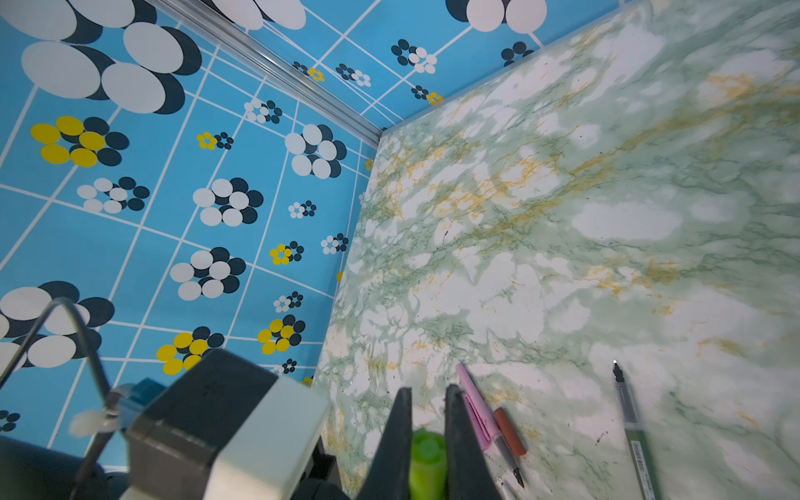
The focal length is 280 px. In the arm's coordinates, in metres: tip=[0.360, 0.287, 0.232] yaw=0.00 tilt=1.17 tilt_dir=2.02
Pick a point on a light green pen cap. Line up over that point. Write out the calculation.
Light green pen cap: at (429, 452)
Where the gripper would land: (612, 405)
Offset right in the image ≈ 0.015 m (measured in the arm's xy plane; from this camera angle, the point appears left of the landing spot)
Offset up in the image ≈ -0.011 m
Image right, in the arm's axes = (cos(yaw), sin(yaw)) = (cos(0.00), sin(0.00)) = (1.000, 0.000)
Image up, in the arm's axes = (-sin(yaw), cos(yaw)) = (0.000, 1.000)
Move = offset right × image right + offset up × image up = 0.015 × (1.000, 0.000) + (-0.011) × (0.000, 1.000) = (0.015, -0.011) m
Target = tip + move = (0.360, 0.287) + (0.015, -0.011) = (0.375, 0.276) m
Distance to move = √(0.015² + (-0.011)²) = 0.019 m
Lined up to begin with (within 0.02 m)? 0.019 < 0.02, so yes
